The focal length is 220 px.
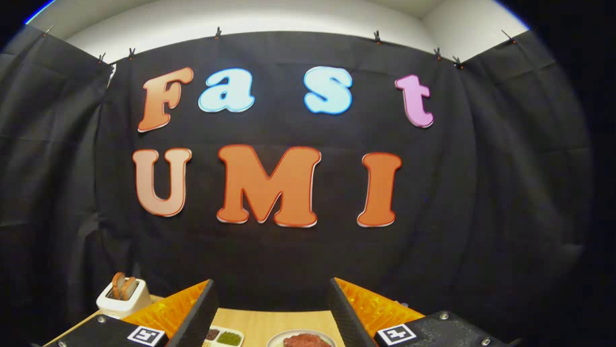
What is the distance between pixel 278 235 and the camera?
751mm

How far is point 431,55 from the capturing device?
84.6 centimetres

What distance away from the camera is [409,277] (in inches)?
31.32

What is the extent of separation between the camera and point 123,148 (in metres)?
0.731

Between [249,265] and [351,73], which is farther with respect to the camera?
[351,73]

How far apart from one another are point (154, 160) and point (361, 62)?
3.191ft

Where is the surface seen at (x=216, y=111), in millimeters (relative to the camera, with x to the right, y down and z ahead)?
(-337, -279, 757)

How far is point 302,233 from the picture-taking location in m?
0.758

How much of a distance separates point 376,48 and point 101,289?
6.152 feet

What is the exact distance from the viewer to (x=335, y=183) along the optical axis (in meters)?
0.773

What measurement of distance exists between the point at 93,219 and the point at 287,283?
3.158ft

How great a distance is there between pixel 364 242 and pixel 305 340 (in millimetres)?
454

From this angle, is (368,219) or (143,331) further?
(368,219)

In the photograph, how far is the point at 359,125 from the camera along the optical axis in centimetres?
78.8

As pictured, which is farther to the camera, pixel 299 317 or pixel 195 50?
pixel 195 50

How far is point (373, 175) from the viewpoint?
786mm

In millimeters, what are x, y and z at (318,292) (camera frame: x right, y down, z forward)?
(57, 531, 752)

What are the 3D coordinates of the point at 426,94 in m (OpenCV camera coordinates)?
(0.539, -0.407, 0.830)

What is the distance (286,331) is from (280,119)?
81.0cm

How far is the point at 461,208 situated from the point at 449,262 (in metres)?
0.287

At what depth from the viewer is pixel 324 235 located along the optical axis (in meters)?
0.765
